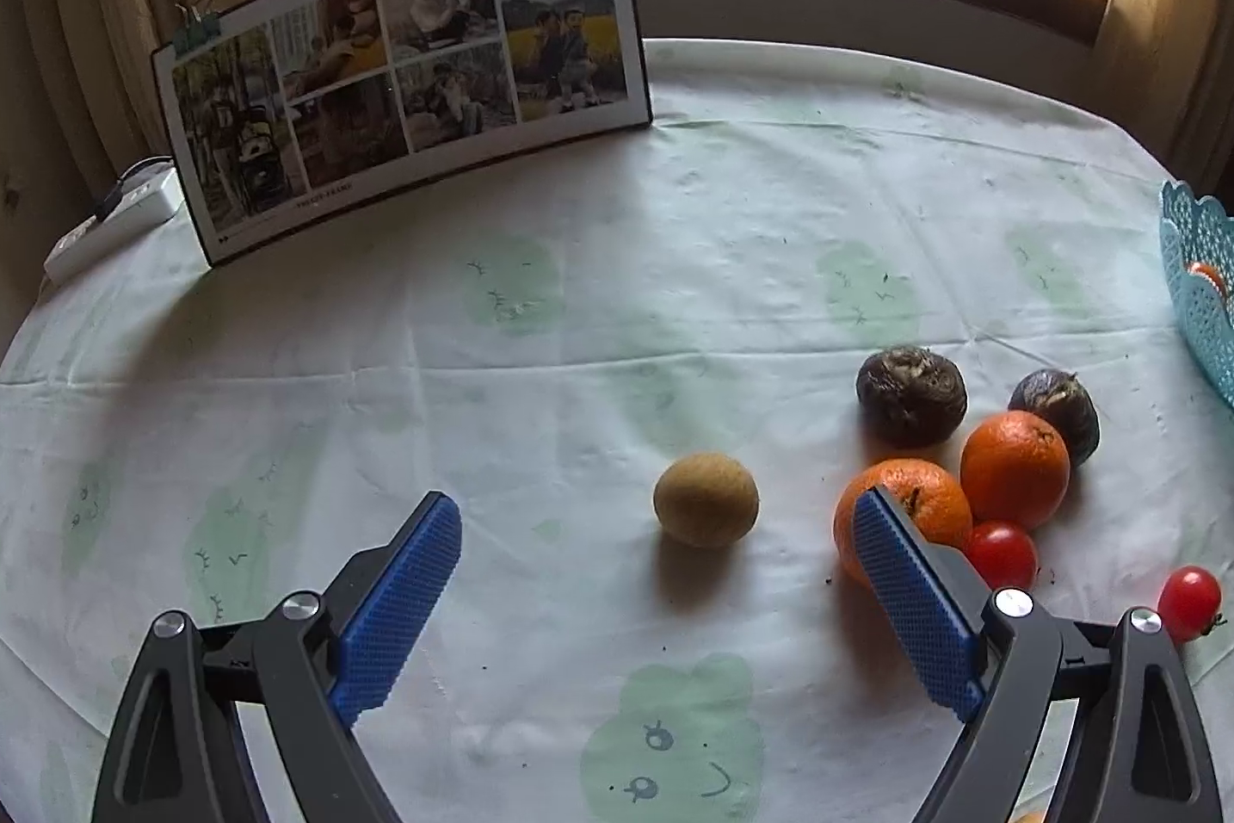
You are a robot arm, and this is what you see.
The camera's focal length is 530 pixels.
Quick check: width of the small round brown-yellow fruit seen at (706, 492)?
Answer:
around 0.028 m
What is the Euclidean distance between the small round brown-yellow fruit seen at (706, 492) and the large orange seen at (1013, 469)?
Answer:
around 0.092 m
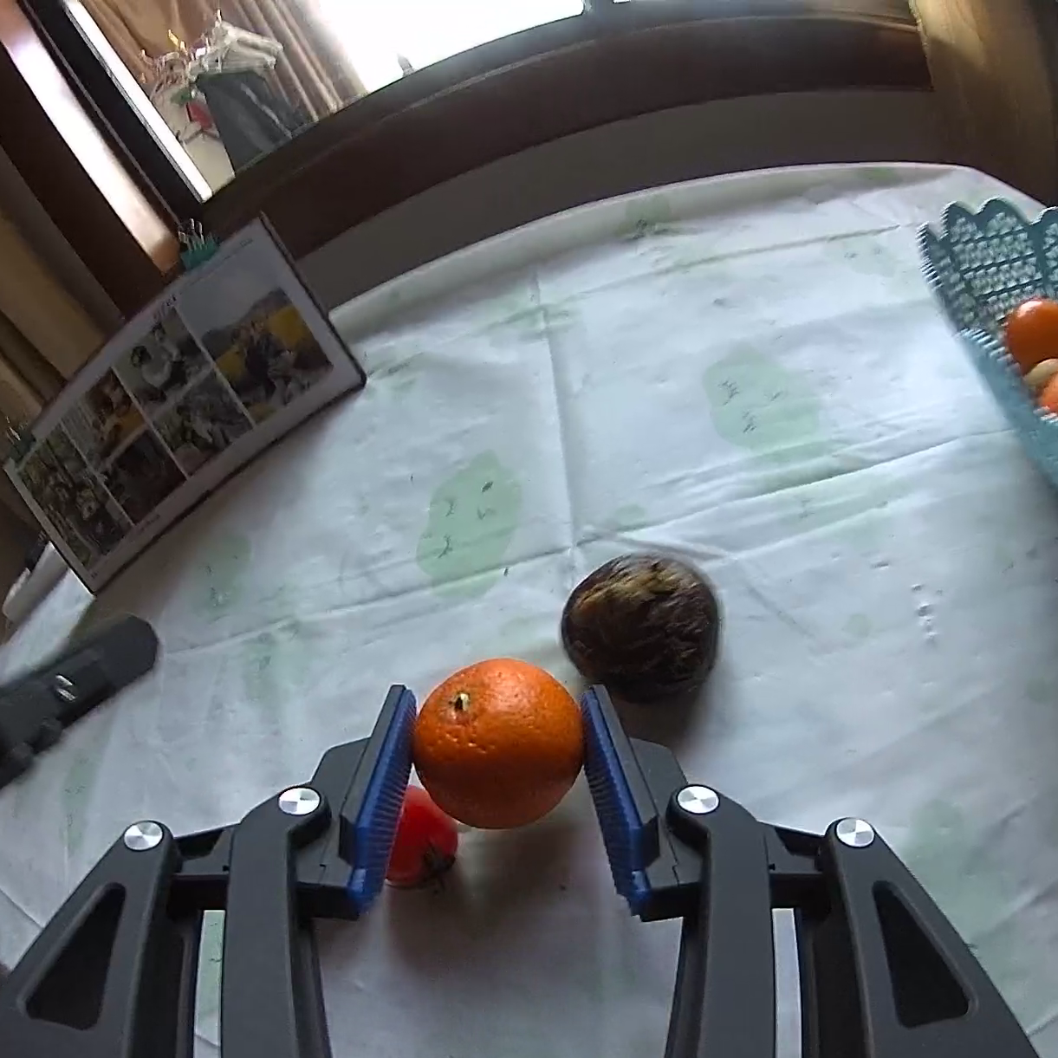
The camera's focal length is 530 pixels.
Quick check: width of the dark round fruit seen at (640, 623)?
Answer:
around 0.040 m
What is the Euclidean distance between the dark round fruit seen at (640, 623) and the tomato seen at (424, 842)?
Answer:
around 0.074 m
